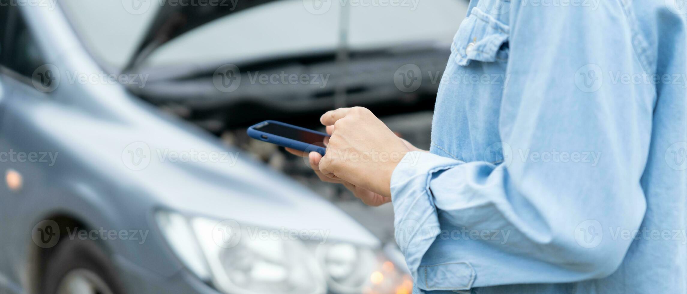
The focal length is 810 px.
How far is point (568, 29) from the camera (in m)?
0.76
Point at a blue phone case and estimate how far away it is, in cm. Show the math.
Position in the image: (286, 140)
Edge pixels: (248, 129), (325, 148)
Size in the image = sqrt((325 - 248)**2 + (148 - 129)**2) = 79 px
Actual size ~ 10.4 cm
Depth = focal length * actual size / size in the image = 810 * 10.4 / 79 = 106.6 cm
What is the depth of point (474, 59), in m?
0.83
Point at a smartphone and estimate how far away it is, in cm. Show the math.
Position in the image: (289, 136)
Edge pixels: (248, 128), (325, 146)
Size in the image = sqrt((325 - 248)**2 + (146 - 128)**2) = 79 px
Actual size ~ 10.8 cm
Depth = focal length * actual size / size in the image = 810 * 10.8 / 79 = 110.7 cm
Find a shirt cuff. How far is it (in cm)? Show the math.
Position in the image: (417, 209)
Edge pixels: (415, 151), (421, 287)
Size in the image = sqrt((421 - 415)**2 + (287 - 151)**2) = 136 px
Actual size ~ 13.9 cm
Depth = focal length * actual size / size in the image = 810 * 13.9 / 136 = 82.8 cm
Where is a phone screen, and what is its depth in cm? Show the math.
Position in the image: (292, 133)
Edge pixels: (256, 127), (323, 141)
Size in the image = sqrt((323 - 256)**2 + (141 - 127)**2) = 68 px
Actual size ~ 9.4 cm
Depth = focal length * actual size / size in the image = 810 * 9.4 / 68 = 112.0 cm
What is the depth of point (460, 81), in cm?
85.4
